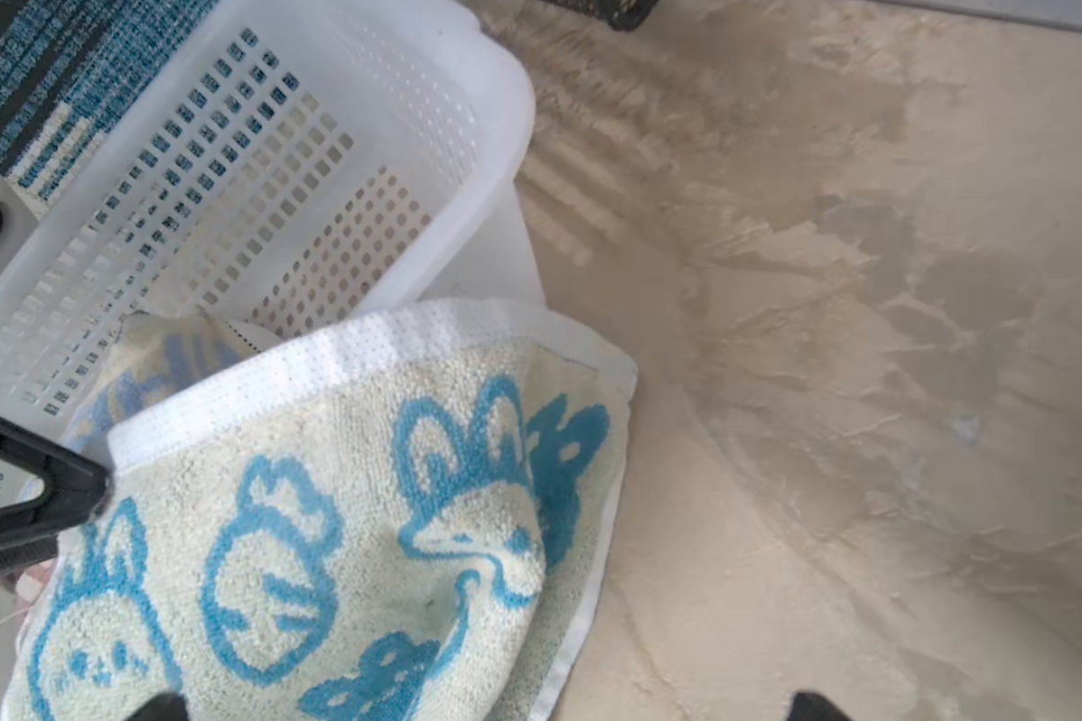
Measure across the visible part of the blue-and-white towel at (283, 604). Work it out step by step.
Real size: about 16.5 cm
Edge pixels: (57, 562), (574, 660)
Size in the image = sqrt((574 - 57)^2 + (660 - 562)^2) = 526 px
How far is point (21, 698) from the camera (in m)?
0.182
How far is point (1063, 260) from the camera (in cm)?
17.8
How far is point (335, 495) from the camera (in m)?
0.161
